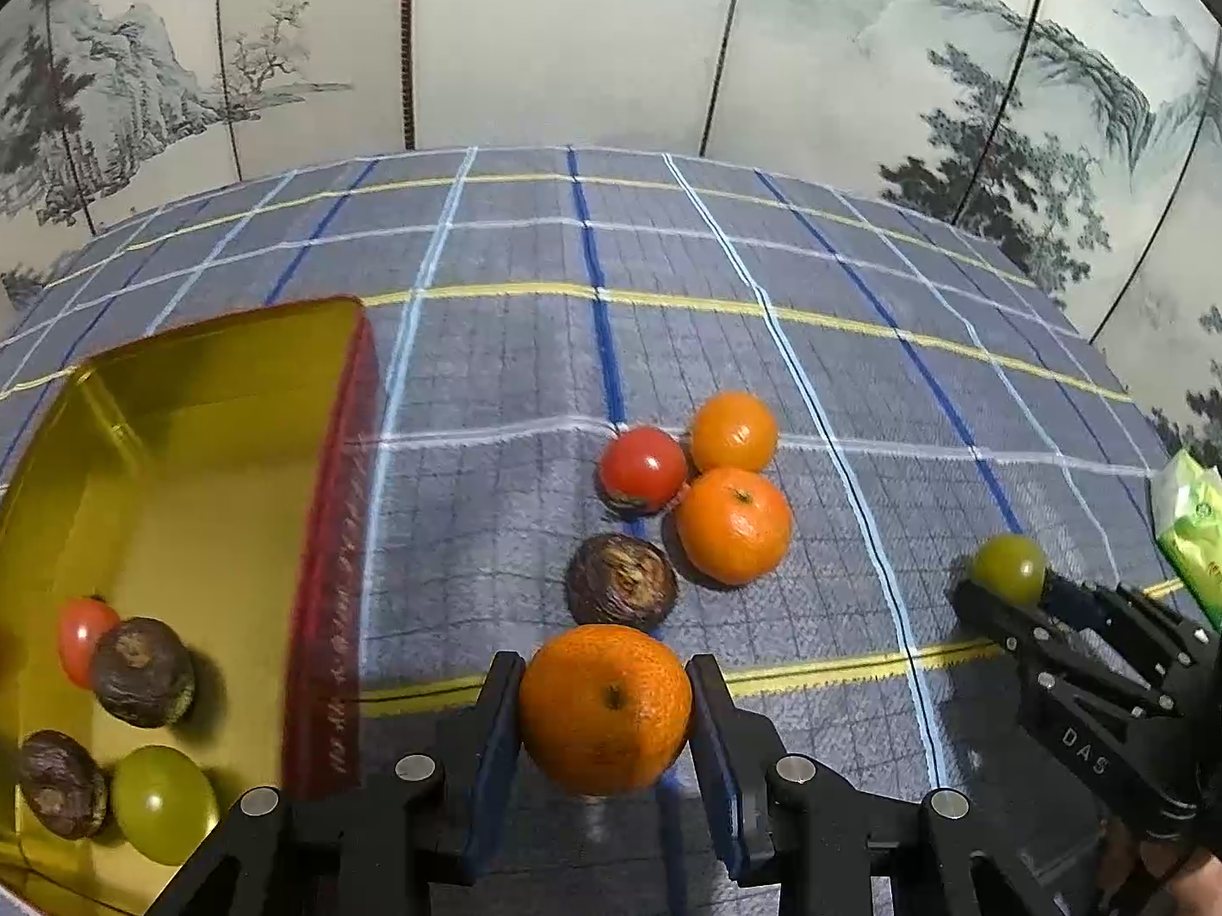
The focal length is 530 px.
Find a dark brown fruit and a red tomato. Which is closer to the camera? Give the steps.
Dark brown fruit: pixel (623, 580), depth ≈ 15.8 cm
Red tomato: pixel (644, 468), depth ≈ 17.9 cm
Depths: 15.8 < 17.9
Answer: dark brown fruit
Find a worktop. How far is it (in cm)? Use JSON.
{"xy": [515, 395], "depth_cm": 22.5}
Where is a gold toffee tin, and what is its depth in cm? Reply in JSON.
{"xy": [170, 430], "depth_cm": 19.6}
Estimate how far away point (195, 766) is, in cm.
10.8
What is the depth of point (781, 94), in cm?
60.7
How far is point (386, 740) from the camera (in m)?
0.141
